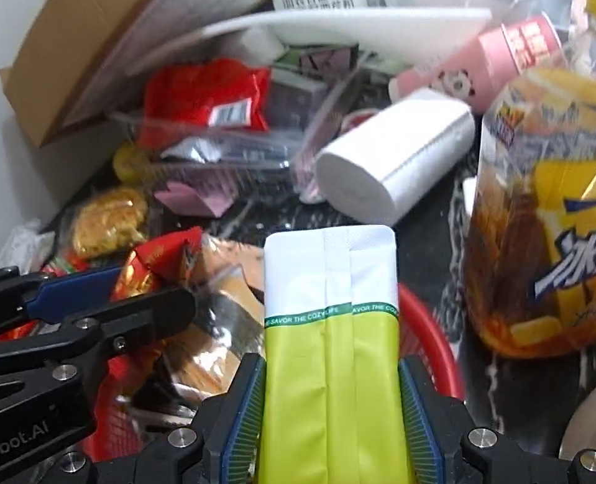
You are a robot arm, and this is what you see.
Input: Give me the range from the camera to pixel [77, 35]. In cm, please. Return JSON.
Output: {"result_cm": 25.4}
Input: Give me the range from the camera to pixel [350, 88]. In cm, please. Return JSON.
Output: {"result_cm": 39.1}
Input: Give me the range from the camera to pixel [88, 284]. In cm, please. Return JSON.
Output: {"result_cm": 14.5}
